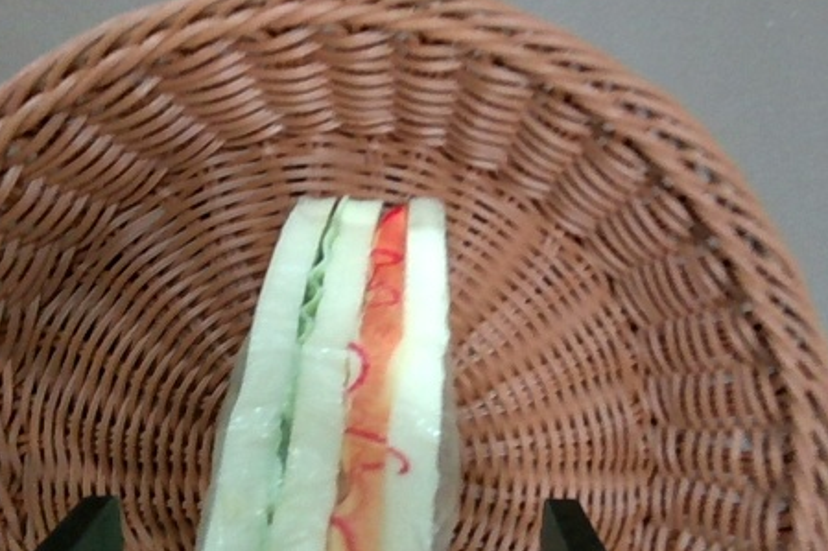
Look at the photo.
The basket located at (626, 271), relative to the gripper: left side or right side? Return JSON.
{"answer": "right"}
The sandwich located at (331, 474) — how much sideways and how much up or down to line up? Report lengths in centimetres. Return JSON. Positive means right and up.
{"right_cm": -0.1, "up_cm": 1.1}
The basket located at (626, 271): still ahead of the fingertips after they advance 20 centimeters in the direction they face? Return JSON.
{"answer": false}
